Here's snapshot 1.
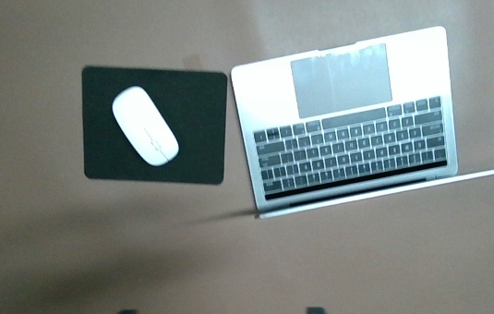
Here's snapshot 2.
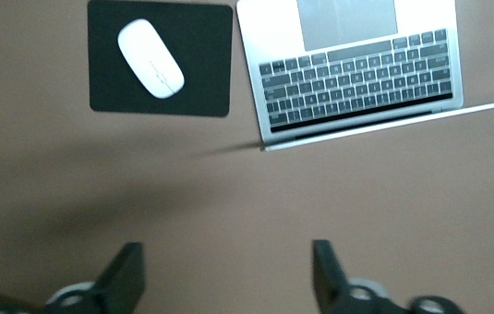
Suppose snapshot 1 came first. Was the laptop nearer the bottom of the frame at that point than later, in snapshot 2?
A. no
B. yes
B
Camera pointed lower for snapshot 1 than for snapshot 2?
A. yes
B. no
B
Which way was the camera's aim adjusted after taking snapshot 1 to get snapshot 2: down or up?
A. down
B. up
A
